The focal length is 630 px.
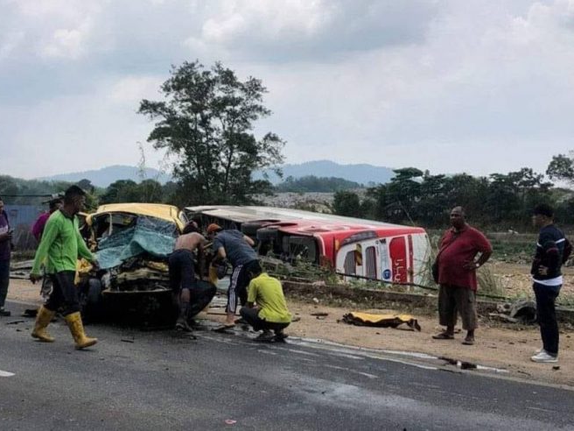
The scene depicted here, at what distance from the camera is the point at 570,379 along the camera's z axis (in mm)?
6511

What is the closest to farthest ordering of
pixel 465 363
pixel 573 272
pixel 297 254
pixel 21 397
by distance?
pixel 21 397 < pixel 465 363 < pixel 297 254 < pixel 573 272

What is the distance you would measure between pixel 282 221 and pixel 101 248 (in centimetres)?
572

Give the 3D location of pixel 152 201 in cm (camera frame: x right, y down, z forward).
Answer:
(-534, -54, 2485)

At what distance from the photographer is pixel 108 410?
498cm

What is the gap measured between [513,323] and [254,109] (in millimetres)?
30436

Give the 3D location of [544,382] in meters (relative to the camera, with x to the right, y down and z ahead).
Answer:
(2.58, 1.67, 6.37)

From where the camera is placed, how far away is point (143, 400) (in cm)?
525

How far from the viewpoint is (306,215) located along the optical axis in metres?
17.6

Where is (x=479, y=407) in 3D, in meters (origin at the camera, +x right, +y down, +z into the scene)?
(1.64, 1.64, 5.41)

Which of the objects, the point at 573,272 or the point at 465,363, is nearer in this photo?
the point at 465,363

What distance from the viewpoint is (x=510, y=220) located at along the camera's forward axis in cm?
4978

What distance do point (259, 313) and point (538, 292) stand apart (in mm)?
3319

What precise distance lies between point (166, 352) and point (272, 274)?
18.9 ft

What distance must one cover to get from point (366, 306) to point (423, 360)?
3.95 metres

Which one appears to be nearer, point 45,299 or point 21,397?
point 21,397

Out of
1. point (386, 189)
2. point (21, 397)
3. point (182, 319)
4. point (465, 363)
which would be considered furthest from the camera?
point (386, 189)

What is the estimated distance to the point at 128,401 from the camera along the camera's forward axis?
17.1ft

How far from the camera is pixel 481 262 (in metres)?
8.23

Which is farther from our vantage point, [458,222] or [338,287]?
[338,287]

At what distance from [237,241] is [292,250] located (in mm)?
4674

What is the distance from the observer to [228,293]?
8802mm

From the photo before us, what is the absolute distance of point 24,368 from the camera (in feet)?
20.3
